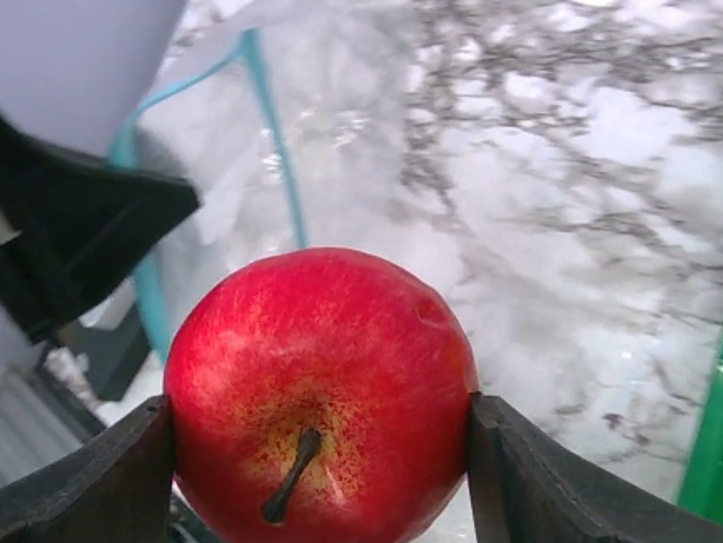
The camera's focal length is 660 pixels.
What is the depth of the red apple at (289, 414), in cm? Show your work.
Physical span ≈ 6.1 cm
Edge pixels: (176, 428), (471, 392)
Apparent span = √((471 − 176)² + (428 − 392)²) = 297 px
Depth = focal length × physical span / apparent span = 660 × 6.1 / 297 = 13.6 cm
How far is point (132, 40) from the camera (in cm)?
66.2
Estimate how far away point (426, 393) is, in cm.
12.9
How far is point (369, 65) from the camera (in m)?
0.478
